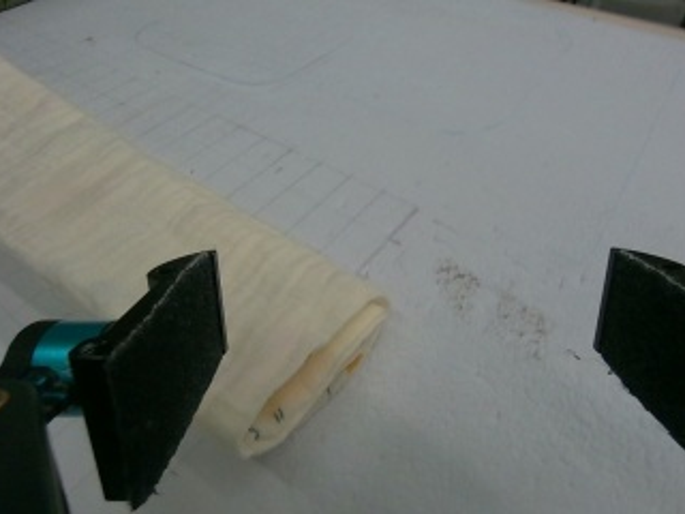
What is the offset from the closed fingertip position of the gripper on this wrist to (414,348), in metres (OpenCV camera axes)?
(0.012, 0.026, 0.055)

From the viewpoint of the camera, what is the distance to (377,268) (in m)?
0.192

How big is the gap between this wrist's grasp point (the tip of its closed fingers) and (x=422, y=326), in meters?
0.066

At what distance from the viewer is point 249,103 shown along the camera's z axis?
0.280 m

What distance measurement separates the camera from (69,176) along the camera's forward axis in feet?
0.667

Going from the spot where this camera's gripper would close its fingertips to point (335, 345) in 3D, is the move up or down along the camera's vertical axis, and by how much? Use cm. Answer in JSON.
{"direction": "down", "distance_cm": 2.3}

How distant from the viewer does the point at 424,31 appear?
0.339m

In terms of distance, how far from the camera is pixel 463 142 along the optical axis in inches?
9.73

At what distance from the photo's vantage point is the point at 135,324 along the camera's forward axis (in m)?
0.071

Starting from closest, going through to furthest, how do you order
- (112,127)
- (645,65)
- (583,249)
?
1. (583,249)
2. (112,127)
3. (645,65)

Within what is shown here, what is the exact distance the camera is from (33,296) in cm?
19.0

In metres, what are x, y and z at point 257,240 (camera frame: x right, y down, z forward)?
(-0.031, -0.006, 0.176)

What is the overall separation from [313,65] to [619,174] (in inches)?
7.81

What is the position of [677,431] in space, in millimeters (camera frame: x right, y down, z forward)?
(57, 30, 76)

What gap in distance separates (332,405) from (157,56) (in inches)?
11.18

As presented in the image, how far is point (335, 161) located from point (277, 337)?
116 mm

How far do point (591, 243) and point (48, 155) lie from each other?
0.244 m

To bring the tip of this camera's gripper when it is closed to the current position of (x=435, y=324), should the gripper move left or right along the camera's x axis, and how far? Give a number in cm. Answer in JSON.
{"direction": "right", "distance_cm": 2.2}

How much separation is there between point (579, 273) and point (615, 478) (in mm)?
80

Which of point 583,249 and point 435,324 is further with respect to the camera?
point 583,249

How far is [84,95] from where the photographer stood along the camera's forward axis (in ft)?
0.965

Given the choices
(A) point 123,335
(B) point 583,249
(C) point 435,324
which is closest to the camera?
(A) point 123,335

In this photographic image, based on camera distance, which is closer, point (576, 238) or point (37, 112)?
point (576, 238)

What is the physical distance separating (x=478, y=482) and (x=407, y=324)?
5.9 centimetres

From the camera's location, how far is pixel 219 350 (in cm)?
10.1

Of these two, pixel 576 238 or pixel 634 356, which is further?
pixel 576 238

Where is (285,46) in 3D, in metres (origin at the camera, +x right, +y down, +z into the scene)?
(-0.040, -0.149, 0.330)
